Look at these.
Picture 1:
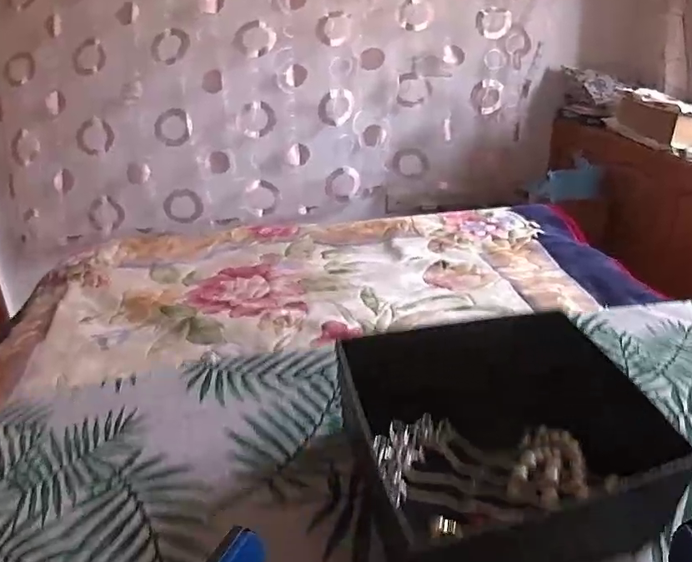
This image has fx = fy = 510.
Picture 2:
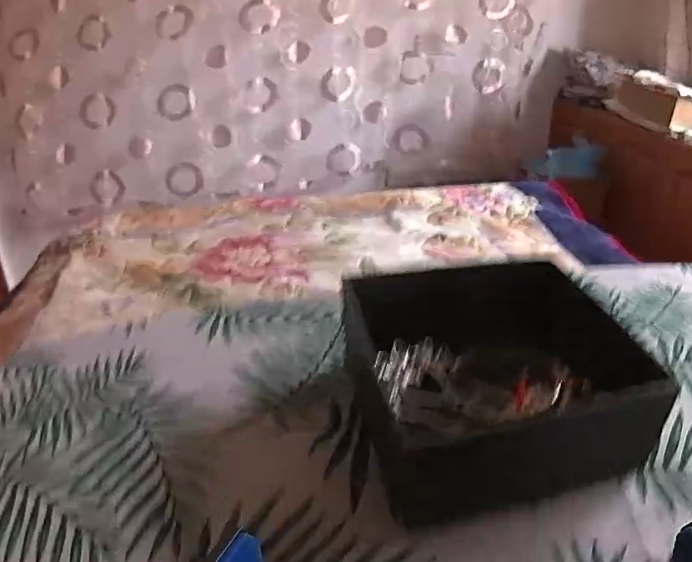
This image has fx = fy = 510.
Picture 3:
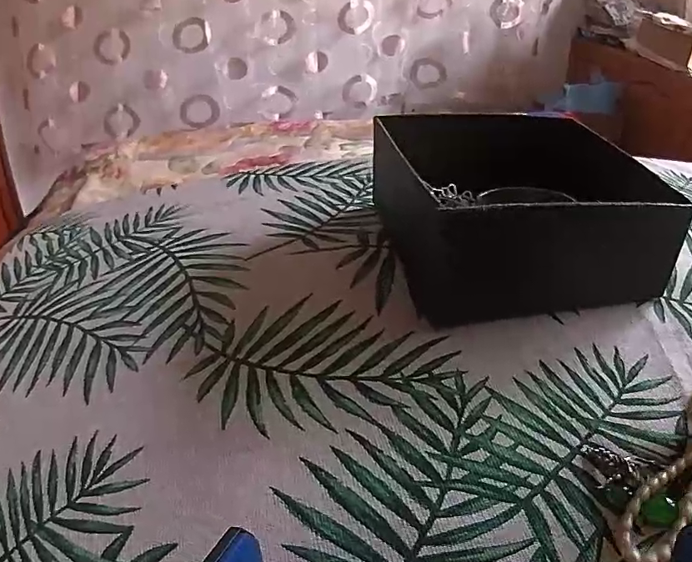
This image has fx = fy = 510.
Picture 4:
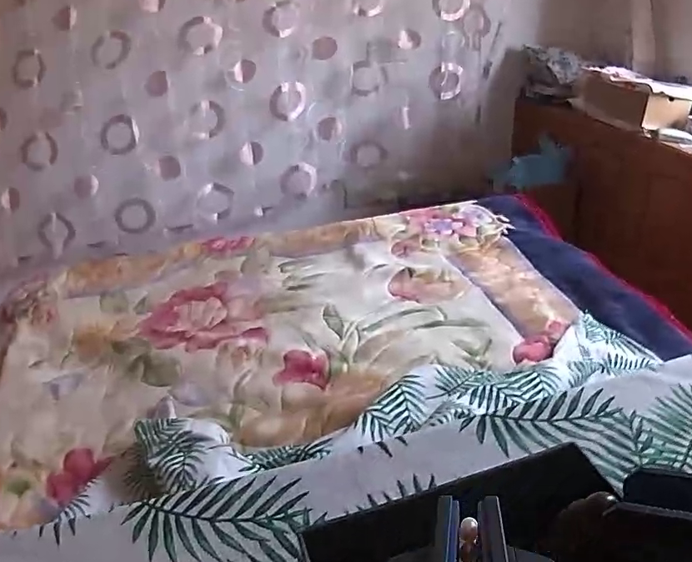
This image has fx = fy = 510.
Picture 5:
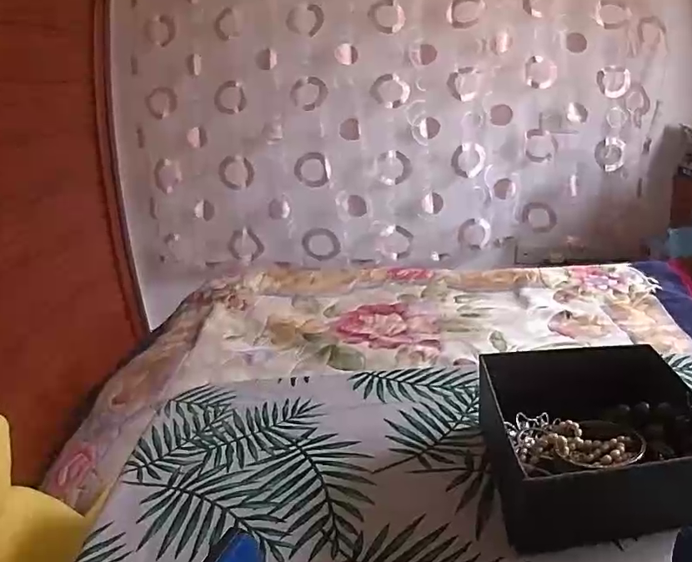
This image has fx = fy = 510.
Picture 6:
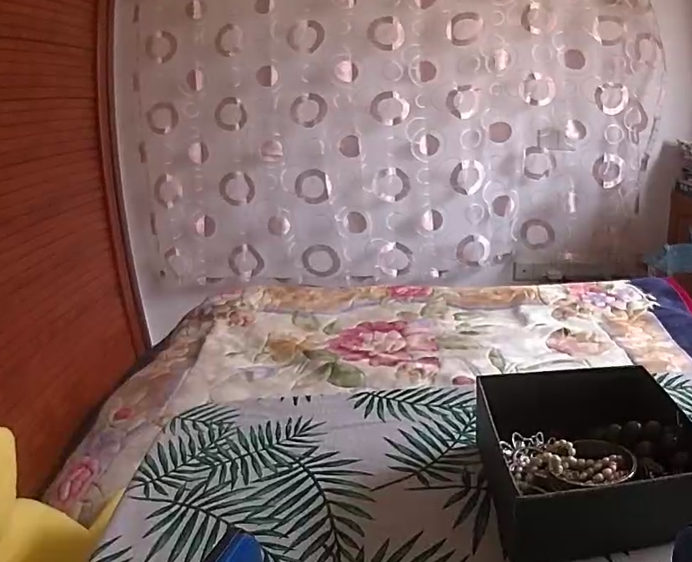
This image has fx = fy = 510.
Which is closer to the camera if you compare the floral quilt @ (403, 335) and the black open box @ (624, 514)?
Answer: the black open box
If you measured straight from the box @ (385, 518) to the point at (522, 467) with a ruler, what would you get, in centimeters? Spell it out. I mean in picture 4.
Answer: six centimetres
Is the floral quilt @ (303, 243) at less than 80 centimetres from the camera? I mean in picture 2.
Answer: no
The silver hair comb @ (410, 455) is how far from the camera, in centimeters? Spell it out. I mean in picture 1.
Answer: twenty-four centimetres
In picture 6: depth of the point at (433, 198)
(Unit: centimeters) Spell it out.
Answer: two hundred twelve centimetres
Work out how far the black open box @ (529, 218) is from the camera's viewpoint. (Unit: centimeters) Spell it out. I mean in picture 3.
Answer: nineteen centimetres
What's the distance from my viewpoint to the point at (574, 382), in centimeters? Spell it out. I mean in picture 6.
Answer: thirty-three centimetres
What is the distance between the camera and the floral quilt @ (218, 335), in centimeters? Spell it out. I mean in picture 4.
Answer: ninety-three centimetres
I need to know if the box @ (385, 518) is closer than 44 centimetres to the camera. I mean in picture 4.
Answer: yes
